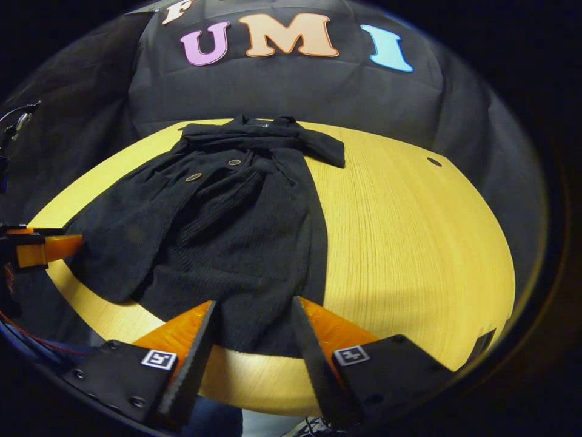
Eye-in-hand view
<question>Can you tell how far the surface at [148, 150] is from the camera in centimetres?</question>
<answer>Somewhere near 39.4 centimetres.</answer>
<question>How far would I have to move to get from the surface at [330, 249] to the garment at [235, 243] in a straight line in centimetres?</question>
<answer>It's about 9.1 centimetres.</answer>
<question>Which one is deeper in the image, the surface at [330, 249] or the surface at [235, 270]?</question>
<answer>The surface at [330, 249] is the more distant one.</answer>
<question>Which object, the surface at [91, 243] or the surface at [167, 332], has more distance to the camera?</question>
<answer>The farther one is the surface at [91, 243].</answer>
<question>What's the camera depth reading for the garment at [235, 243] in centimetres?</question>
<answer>Somewhere near 17.8 centimetres.</answer>
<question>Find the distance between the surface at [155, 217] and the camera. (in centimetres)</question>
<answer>Approximately 17.3 centimetres.</answer>
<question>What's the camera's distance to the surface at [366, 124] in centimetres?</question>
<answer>The surface at [366, 124] sits about 64.4 centimetres away.</answer>
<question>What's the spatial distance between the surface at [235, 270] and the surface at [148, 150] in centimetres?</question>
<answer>Roughly 46.4 centimetres in a straight line.</answer>
